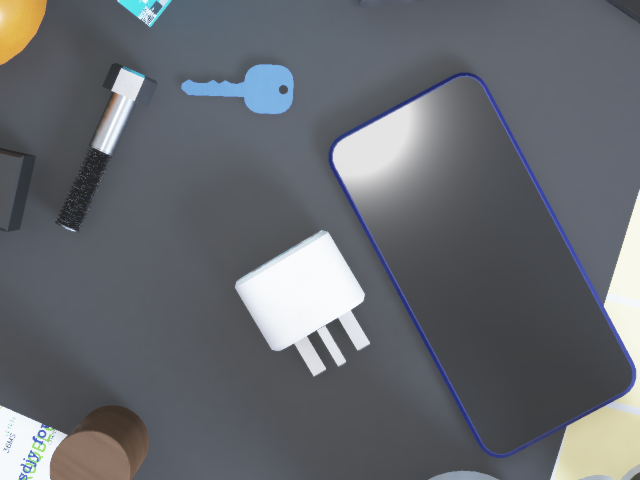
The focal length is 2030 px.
1. Camera distance of the cylinder at <102, 447> (millimetres)? No need to be exact. Write numbers in words.
eight hundred one millimetres
2. Estimate the real-world distance between the phone at <482, 265> and the point at <298, 326>. (Unit: millimetres) No need to be exact. Write numbers in words.
eighty-six millimetres
3. Guess how far the point at <409, 26> is from the lens. (Unit: millimetres) No need to be exact. Write numbers in words.
eight hundred eighty-one millimetres
4. Estimate the camera's range to the phone at <482, 265>. (Unit: millimetres) No need to be exact. Write numbers in words.
eight hundred seventy-six millimetres
5. Using depth, how far is the bolt at <106, 139> from the cylinder at <102, 447> (millimetres)? No need to be exact. Write numbers in words.
one hundred forty-two millimetres
6. Distance of the key at <253, 89> from the lens (millimetres)? No need to be exact. Write numbers in words.
eight hundred seventy-nine millimetres
7. Between the key at <253, 89> and the point at <635, 182>, what's the distance (millimetres)? No need to be exact. Write numbers in words.
one hundred seventy-one millimetres
8. If I'm looking through this camera, how far away is the bolt at <106, 139> (millimetres)? No need to be exact. Write numbers in words.
eight hundred sixty-eight millimetres
